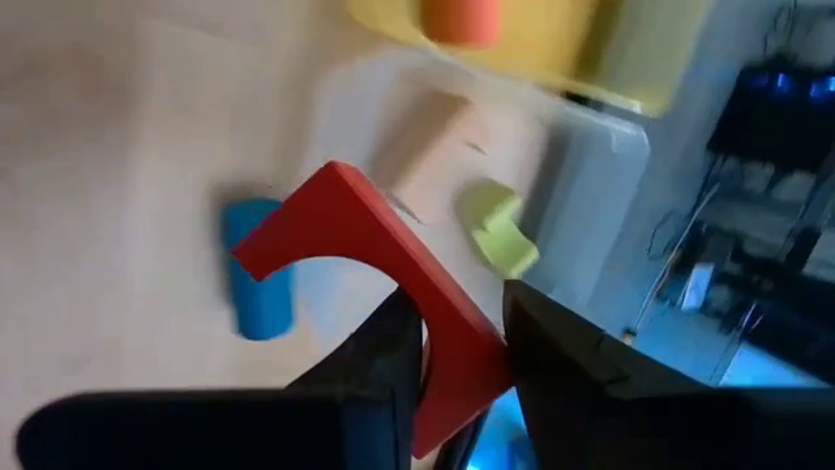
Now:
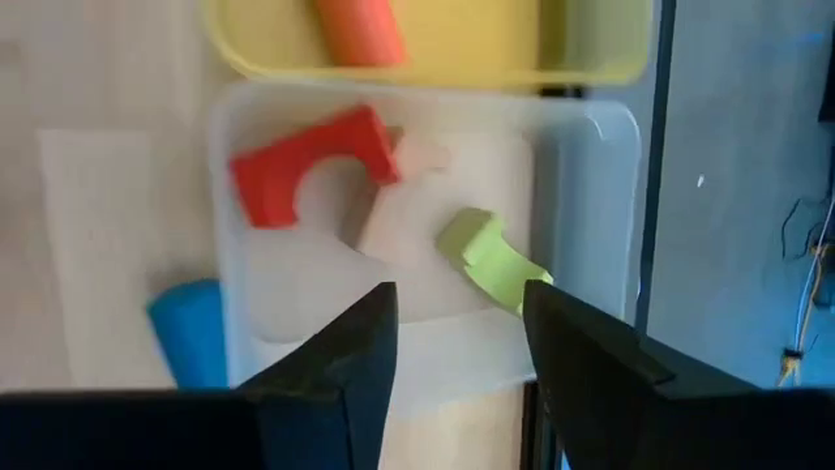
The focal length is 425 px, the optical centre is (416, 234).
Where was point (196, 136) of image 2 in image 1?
[291, 63]
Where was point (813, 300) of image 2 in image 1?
[656, 293]
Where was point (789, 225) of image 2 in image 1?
[660, 230]
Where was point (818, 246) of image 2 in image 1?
[674, 250]
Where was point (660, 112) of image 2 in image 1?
hidden
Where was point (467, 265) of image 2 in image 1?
[485, 232]
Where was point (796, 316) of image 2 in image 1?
[642, 303]
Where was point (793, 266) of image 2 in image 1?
[652, 264]
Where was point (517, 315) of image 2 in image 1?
[499, 276]
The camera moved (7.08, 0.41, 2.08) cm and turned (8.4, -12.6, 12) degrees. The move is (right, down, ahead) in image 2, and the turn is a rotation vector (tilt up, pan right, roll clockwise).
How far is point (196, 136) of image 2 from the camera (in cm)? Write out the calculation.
In image 1: (291, 63)
Lens distortion: small
With the camera's turn undone = (291, 63) rotated by (-8.4, 12.6, -12) degrees = (367, 155)
Parallax in x = 367 - 196 = 171 px
Pixels from centre = 367 - 416 = -49 px
Depth = (focal length · move right - pixels from centre · move ahead) / parallax = (425 · 7.08 - (-49) · 2.08) / 171 = (3009 - (-101.92)) / 171 = 3110.92 / 171 = 18.2 cm
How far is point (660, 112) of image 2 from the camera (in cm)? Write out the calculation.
In image 1: hidden, so can't triangulate
Estimated depth ≈ 154.4 cm
